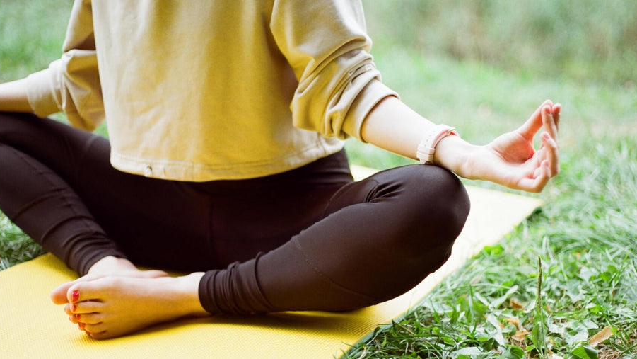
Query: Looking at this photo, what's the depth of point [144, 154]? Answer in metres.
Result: 1.32
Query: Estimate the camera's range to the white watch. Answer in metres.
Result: 1.19
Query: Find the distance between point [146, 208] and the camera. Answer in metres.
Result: 1.41
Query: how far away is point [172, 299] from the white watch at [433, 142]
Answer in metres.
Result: 0.44
